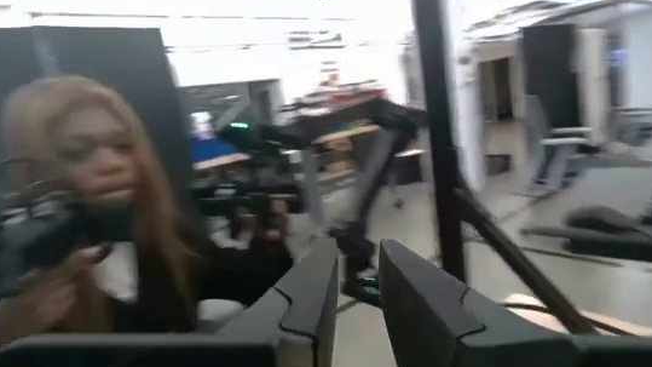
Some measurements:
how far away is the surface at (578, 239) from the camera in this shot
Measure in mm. The camera is 768 millimeters from the surface at (578, 239).
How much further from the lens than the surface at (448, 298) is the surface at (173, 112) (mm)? Estimated 1828 millimeters.
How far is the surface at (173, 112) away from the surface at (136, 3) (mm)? Straight line: 2193 millimeters.
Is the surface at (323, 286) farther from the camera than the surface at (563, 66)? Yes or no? No
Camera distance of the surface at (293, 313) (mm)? The depth is 64 millimeters.
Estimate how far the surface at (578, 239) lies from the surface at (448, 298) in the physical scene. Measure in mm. Looks like 849 millimeters.
